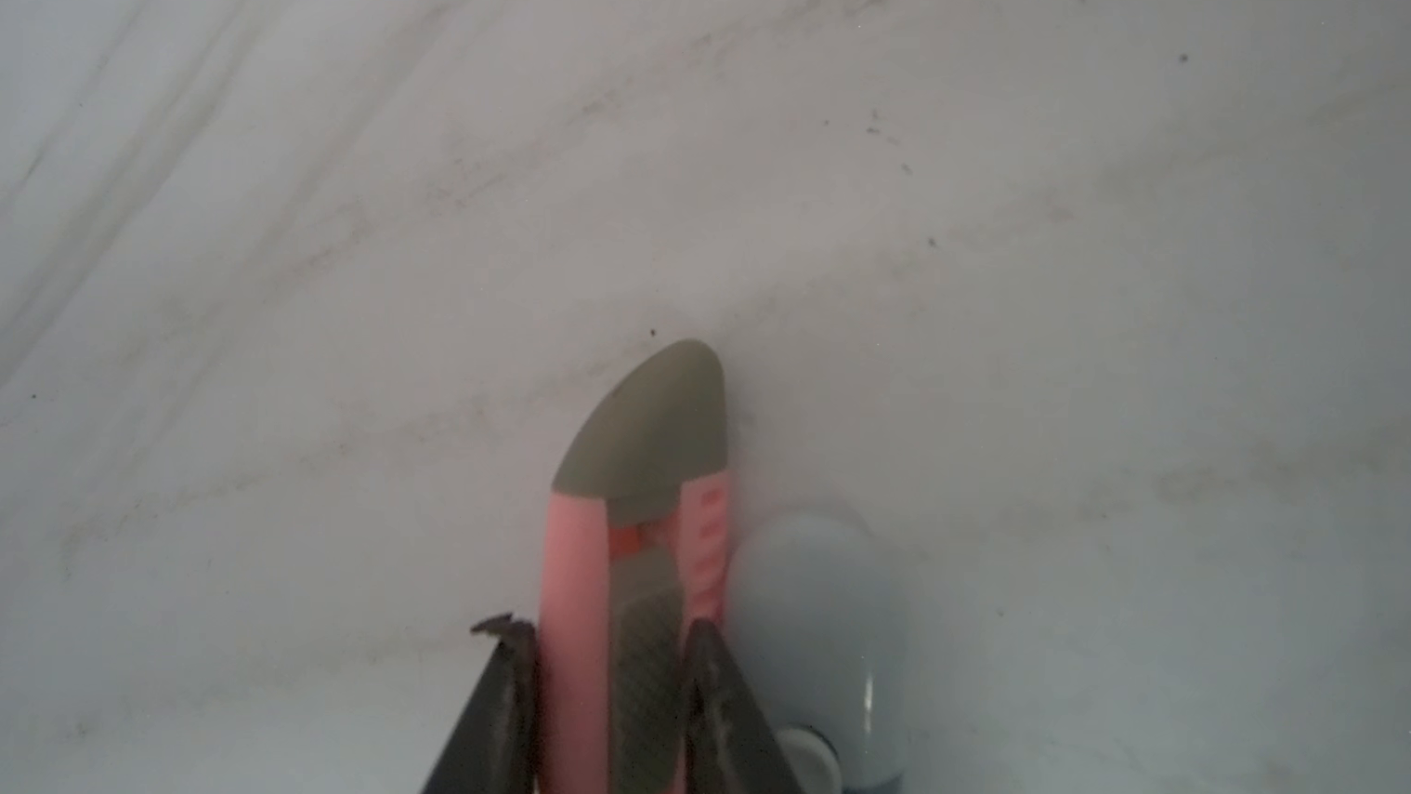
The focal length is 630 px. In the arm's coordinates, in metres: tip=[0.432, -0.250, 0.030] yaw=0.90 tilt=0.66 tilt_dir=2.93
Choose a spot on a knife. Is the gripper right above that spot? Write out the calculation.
Knife: at (639, 536)
Where the gripper would land: (614, 660)
Error right in the image ≈ 0.006 m
Error up in the image ≈ 0.019 m
Image right, in the arm's axes = (cos(yaw), sin(yaw)) = (cos(0.90), sin(0.90)) = (0.622, 0.783)
Image up, in the arm's axes = (-sin(yaw), cos(yaw)) = (-0.783, 0.622)
Move = error right × image right + error up × image up = 0.006 × (0.622, 0.783) + 0.019 × (-0.783, 0.622) = (-0.011, 0.017) m
New position = tip + move = (0.432, -0.250) + (-0.011, 0.017) = (0.421, -0.233) m
Length of the move = √((-0.011)² + 0.017²) = 0.02025 m
Lined up (within 0.02 m)? 0.02025 ≥ 0.02, so no
